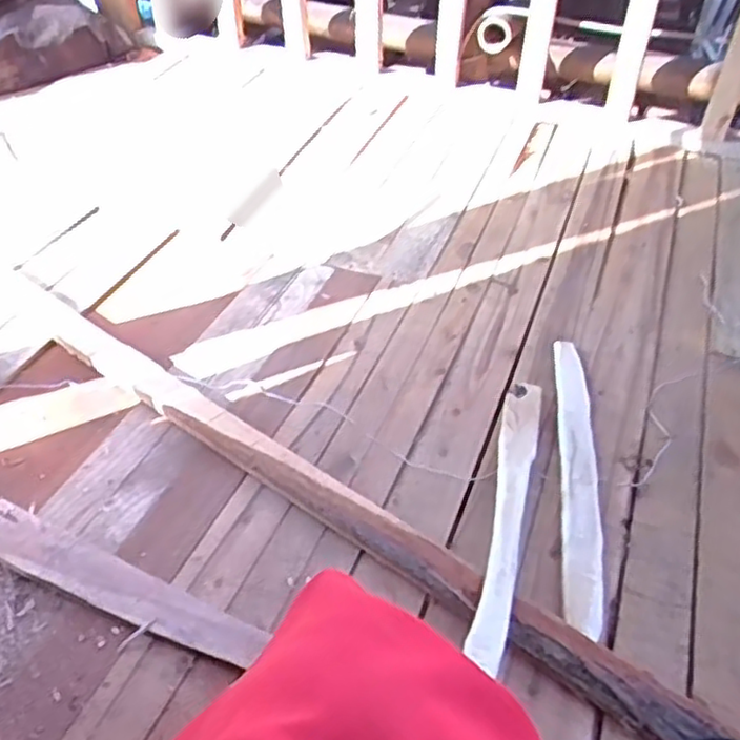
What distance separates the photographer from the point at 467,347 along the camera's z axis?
3.698 feet

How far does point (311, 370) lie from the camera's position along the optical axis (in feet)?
3.477

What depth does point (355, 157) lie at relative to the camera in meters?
1.607

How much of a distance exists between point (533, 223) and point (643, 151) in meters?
0.437

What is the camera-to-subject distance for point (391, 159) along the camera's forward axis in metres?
1.597

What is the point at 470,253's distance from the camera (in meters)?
1.300

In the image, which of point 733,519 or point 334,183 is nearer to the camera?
point 733,519

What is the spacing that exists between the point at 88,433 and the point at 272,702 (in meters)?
0.591

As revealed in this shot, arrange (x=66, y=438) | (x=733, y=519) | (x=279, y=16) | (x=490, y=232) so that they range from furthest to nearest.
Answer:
(x=279, y=16), (x=490, y=232), (x=66, y=438), (x=733, y=519)

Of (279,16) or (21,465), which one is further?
(279,16)

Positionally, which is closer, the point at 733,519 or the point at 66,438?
the point at 733,519

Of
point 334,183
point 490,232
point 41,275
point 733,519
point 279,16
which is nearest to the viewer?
point 733,519

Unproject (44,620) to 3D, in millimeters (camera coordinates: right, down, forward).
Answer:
(-333, 257, 763)

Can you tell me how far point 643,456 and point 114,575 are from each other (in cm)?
66.2

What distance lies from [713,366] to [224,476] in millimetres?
720

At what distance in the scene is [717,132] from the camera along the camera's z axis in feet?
5.463

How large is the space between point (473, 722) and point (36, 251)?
109.4 cm

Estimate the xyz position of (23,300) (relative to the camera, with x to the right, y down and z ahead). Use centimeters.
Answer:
(-53.6, -10.8, 115.3)

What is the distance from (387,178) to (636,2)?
0.585 meters

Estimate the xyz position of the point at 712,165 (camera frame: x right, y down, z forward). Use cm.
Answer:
(73.1, -43.7, 159.1)

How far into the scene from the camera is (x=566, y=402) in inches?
40.05

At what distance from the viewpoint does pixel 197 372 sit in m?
1.073

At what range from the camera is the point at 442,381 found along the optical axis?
41.96 inches
